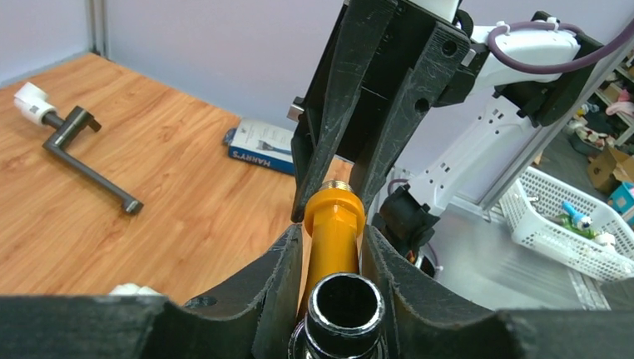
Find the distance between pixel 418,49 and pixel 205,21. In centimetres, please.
About 73 centimetres.
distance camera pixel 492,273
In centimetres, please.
About 72 centimetres.
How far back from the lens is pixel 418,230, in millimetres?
About 561 millimetres.
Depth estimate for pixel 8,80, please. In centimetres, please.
About 70 centimetres.
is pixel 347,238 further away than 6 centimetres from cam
Yes.
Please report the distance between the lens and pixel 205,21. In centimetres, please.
About 81 centimetres.
